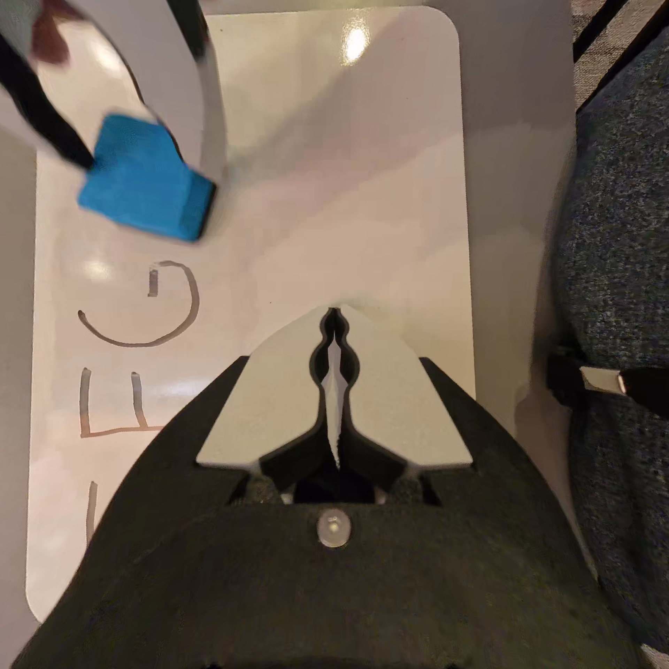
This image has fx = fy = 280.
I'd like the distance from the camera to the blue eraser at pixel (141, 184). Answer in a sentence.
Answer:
In camera coordinates, the blue eraser at pixel (141, 184) has a depth of 12.7 cm.
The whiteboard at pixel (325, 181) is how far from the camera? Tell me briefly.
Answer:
The depth at the whiteboard at pixel (325, 181) is 14.9 cm.
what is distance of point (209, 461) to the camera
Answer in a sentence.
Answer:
Seen from the camera, point (209, 461) lies at a depth of 6.3 cm.
